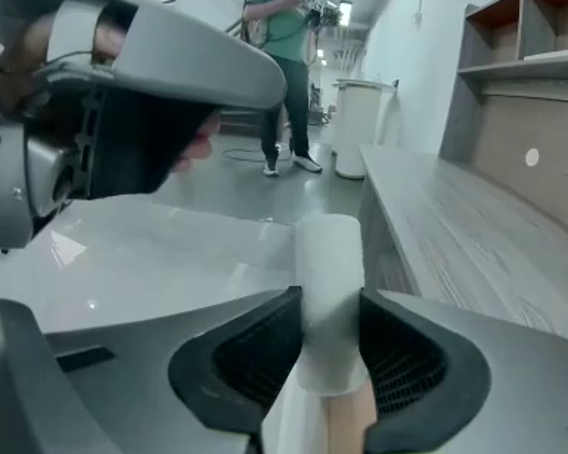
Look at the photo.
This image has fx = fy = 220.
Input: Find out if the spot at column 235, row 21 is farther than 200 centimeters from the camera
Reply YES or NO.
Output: YES
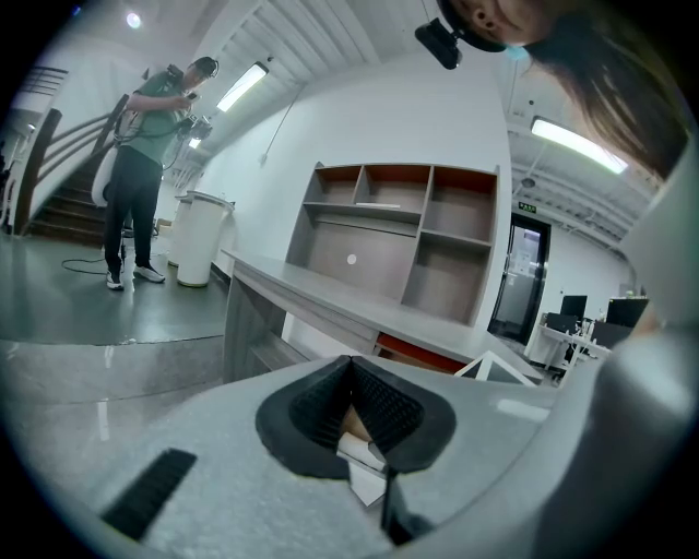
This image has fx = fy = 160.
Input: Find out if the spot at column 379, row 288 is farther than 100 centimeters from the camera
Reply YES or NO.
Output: NO
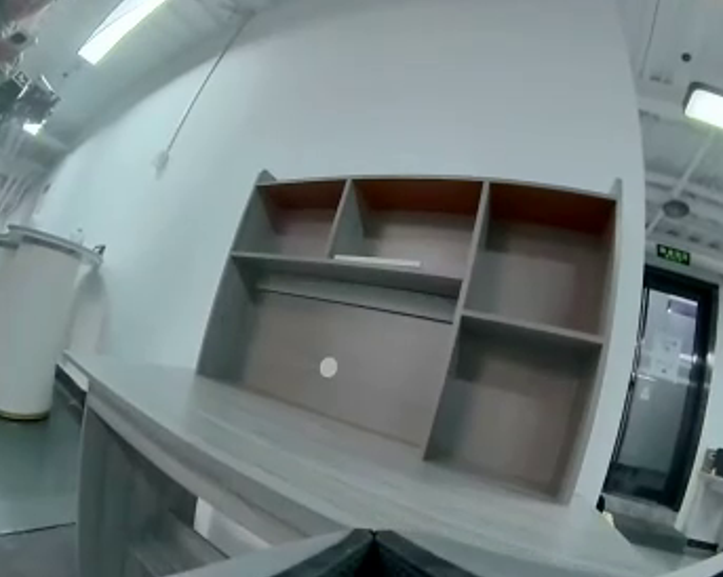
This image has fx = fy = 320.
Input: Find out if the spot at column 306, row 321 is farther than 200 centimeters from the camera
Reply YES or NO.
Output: NO
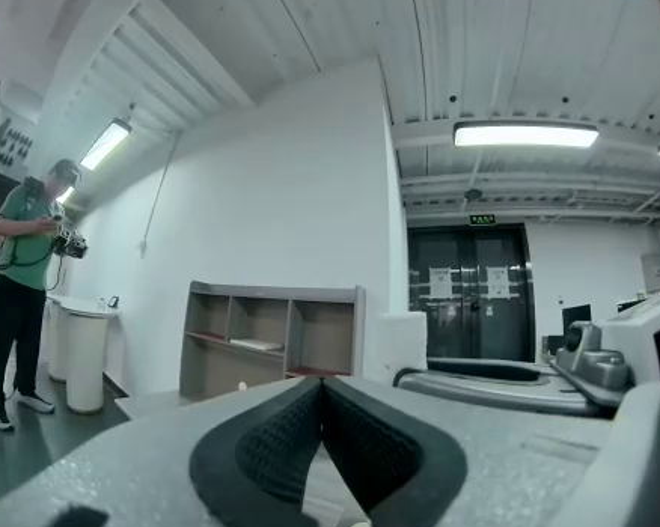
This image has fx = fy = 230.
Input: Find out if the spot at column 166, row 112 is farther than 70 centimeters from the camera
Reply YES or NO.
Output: YES
